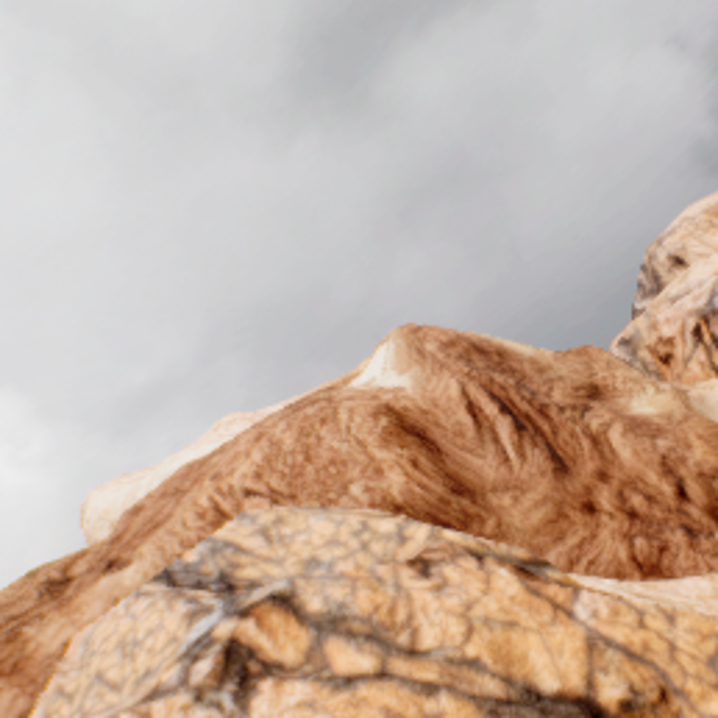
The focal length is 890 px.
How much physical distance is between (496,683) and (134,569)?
25.9 ft

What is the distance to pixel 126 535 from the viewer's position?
55.8 ft

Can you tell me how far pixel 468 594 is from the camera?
1005cm

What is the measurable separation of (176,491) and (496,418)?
232 inches

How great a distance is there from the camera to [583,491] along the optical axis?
15557 mm

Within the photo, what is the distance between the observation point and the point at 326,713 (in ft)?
27.5

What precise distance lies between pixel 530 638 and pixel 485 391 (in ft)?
24.8

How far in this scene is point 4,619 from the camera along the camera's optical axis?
19.0 meters

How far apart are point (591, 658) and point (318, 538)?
4025 millimetres

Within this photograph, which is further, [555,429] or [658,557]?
[555,429]

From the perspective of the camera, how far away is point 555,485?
15470 mm

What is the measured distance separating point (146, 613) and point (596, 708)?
5.03 m

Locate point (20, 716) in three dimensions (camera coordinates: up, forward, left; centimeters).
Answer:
(-518, 1419, 464)

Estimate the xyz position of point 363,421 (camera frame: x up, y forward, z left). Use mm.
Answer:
(-1102, 15742, -209)

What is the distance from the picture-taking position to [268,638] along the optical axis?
9.11 metres

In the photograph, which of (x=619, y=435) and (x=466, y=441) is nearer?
(x=466, y=441)

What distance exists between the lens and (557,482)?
1554cm

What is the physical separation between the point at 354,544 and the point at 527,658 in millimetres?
3189

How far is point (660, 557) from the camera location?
15.1 m

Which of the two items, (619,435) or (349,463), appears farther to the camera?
(619,435)

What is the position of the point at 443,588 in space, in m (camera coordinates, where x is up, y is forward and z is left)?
(-2.61, 10.07, -1.02)
